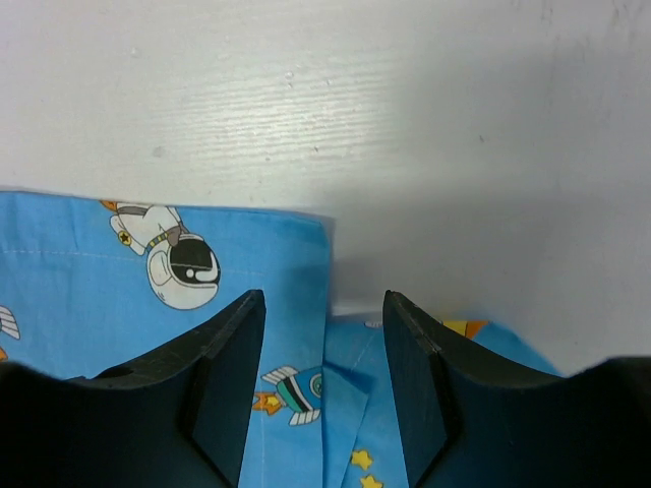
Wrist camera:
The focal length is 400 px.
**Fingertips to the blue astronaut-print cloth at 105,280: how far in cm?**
10.5 cm

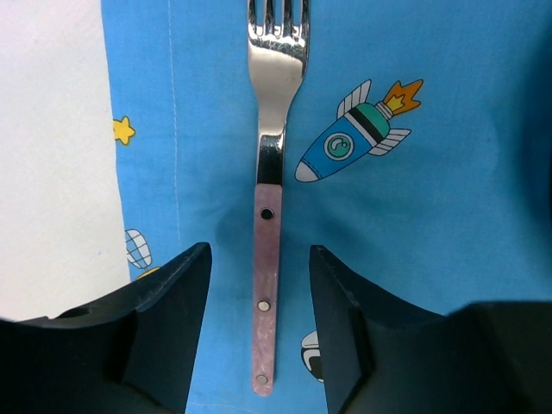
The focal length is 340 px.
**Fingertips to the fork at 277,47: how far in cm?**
8.3 cm

